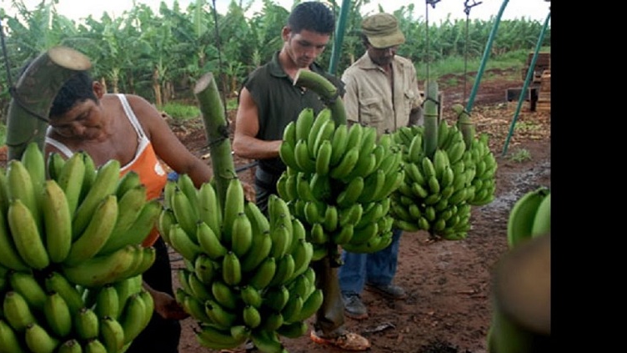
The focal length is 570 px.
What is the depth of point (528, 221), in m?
0.59
